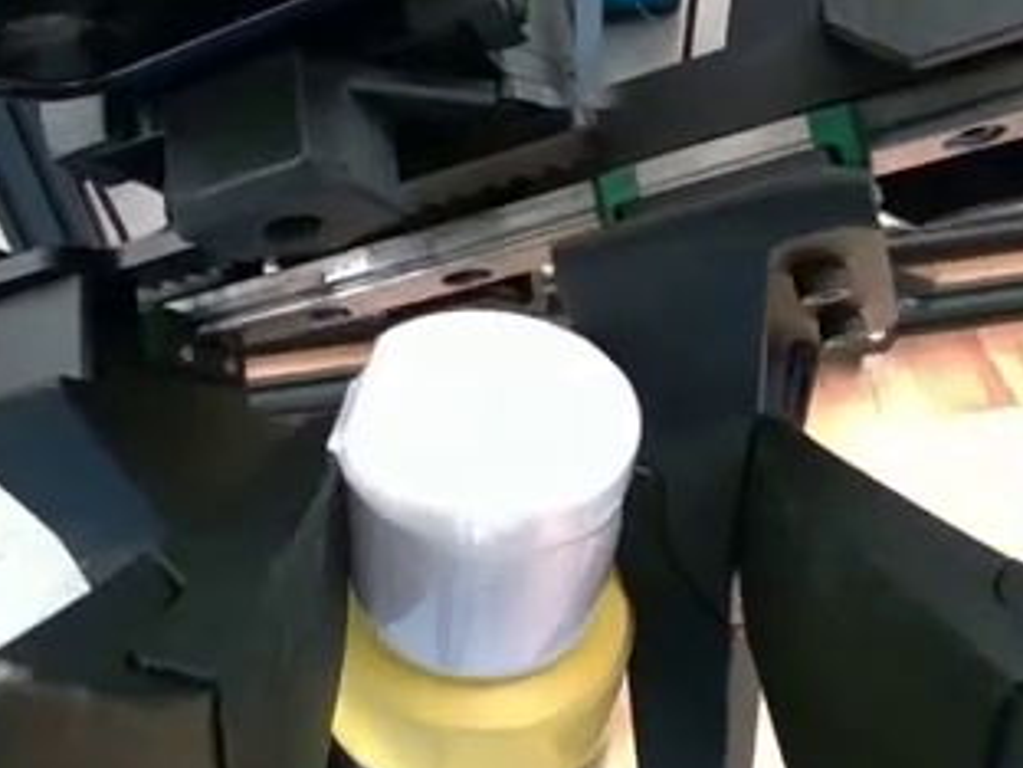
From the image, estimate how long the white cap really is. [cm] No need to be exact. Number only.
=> 3
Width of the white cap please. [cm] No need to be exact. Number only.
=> 2
